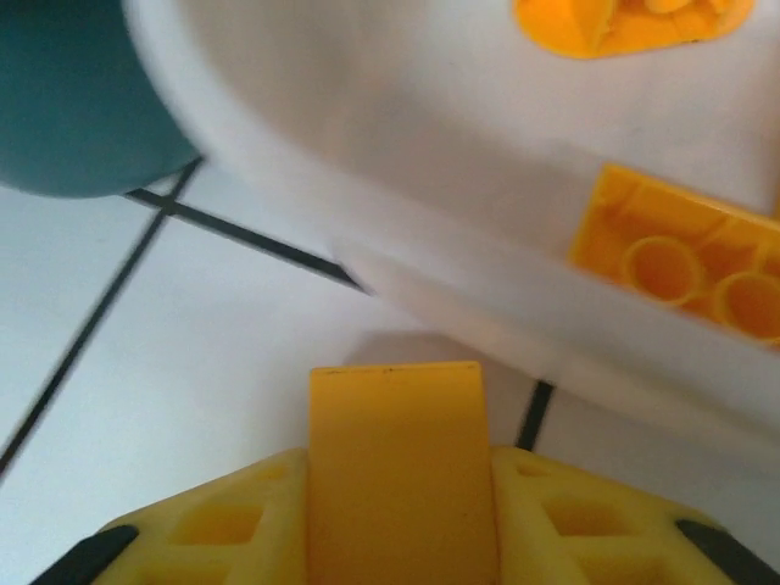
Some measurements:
Which horizontal direction does the orange lego seen at 583,29 take toward the teal container seen at 88,131 in this image, right or left? -> Left
Imagine someone sliding the white tile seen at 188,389 over to the orange lego seen at 583,29. Right or left, in the image? -> Right
On screen, is the white container seen at 410,127 positioned down or up compared with the white tile? -> Up
Pretend the robot grabs the white container seen at 410,127 and brings it to the white tile. Does the gripper carry it left or right in the frame? -> Left
Compared with the orange lego seen at 583,29, is the white tile down or up in the picture? -> Down
